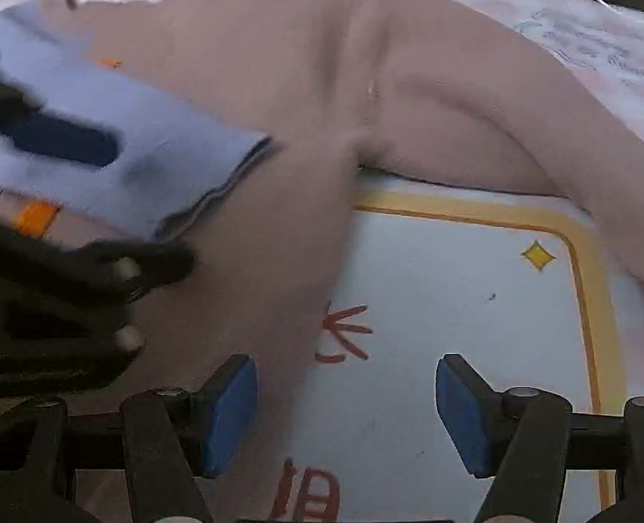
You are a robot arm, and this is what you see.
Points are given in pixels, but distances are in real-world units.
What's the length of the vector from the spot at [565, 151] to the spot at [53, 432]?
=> 22.9 cm or so.
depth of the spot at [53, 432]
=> The spot at [53, 432] sits about 7.7 cm away.
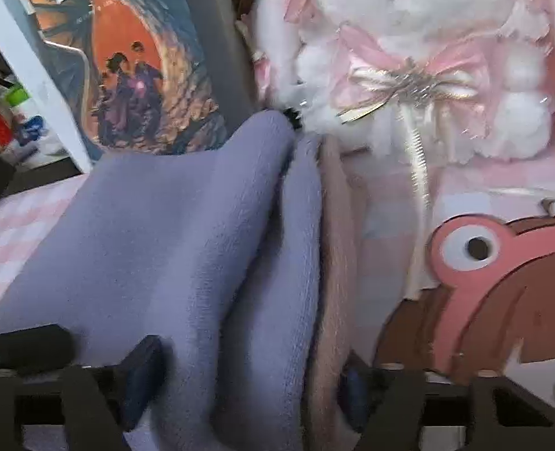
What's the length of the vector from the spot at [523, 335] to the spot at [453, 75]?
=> 13.1 cm or so.
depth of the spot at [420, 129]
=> The spot at [420, 129] sits about 22.5 cm away.
